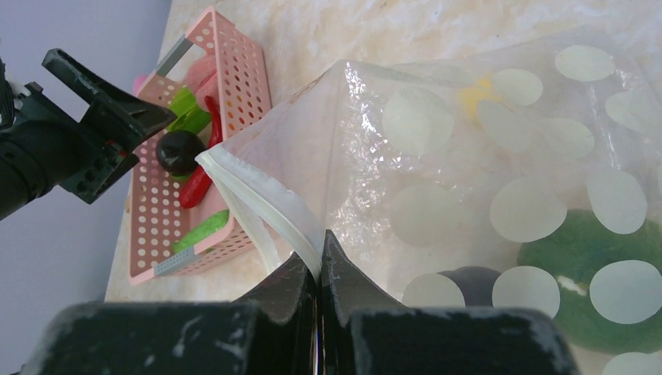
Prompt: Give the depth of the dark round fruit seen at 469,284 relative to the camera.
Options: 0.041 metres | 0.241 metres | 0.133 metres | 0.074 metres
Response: 0.241 metres

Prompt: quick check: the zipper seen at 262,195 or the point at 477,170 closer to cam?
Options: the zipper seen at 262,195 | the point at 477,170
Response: the zipper seen at 262,195

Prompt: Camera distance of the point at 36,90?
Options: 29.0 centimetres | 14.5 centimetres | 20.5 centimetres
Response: 29.0 centimetres

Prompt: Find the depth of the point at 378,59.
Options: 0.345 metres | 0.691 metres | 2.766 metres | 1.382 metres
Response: 0.345 metres

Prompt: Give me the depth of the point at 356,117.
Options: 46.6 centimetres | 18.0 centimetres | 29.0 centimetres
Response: 29.0 centimetres

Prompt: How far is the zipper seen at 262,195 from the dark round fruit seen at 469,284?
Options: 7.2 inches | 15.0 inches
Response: 7.2 inches

